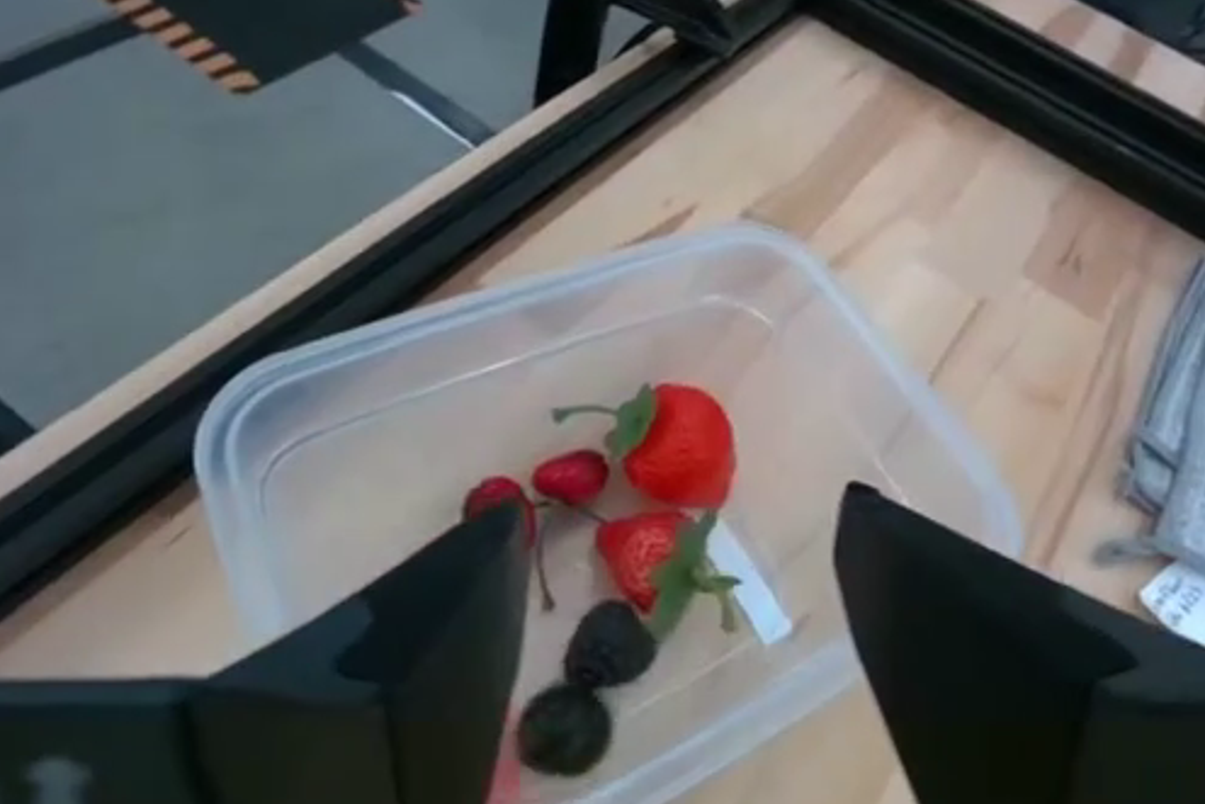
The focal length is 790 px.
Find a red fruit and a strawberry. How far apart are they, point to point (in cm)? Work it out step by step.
Red fruit: pixel (574, 474), depth ≈ 25.9 cm
Strawberry: pixel (671, 438), depth ≈ 25.8 cm
Offset across the image ≈ 3.4 cm
Depth offset = 25.9 - 25.8 = 0.1 cm
Total distance = sqrt(offset across the image^2 + depth offset^2) = sqrt(3.4^2 + 0.1^2) = 3.4 cm
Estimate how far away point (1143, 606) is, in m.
0.286
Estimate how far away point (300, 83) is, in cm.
159.6
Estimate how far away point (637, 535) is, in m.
0.246
